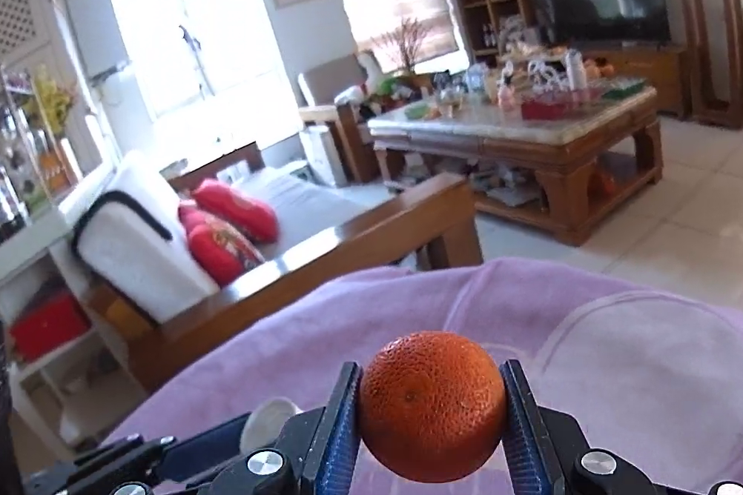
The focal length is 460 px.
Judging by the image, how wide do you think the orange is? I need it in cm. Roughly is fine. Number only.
4
